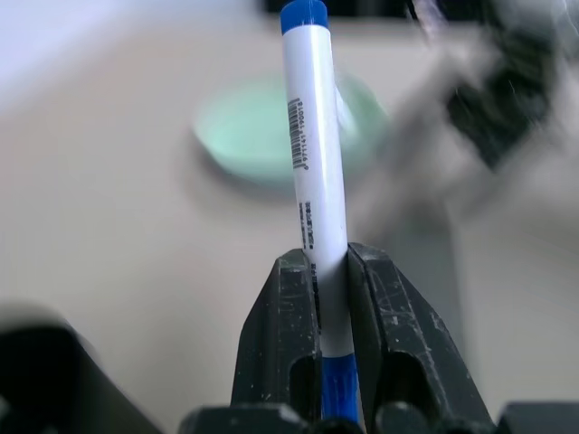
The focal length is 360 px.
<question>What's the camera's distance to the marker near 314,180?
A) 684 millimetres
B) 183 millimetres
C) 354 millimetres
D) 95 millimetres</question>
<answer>D</answer>
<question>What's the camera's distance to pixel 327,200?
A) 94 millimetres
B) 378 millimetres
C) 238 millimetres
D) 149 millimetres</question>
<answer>A</answer>
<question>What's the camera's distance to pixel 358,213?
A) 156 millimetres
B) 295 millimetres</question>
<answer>B</answer>
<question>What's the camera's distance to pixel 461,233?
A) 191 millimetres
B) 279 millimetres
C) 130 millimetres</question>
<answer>B</answer>
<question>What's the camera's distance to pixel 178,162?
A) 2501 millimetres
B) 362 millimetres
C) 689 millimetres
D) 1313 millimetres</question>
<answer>B</answer>
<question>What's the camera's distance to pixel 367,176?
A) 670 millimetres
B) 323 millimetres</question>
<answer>B</answer>
